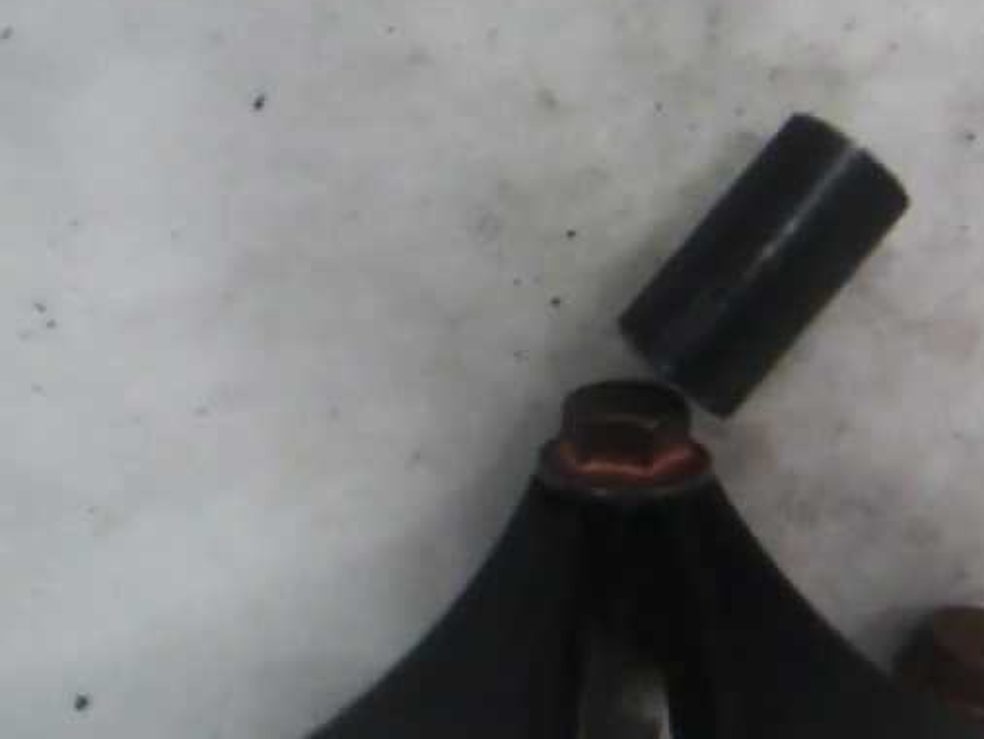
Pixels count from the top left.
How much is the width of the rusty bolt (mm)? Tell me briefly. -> Around 17 millimetres, I'd say.
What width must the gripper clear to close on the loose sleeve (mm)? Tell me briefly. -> Approximately 17 millimetres.
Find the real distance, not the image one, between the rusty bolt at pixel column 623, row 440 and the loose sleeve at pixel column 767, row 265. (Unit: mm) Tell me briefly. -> Somewhere around 25 millimetres.
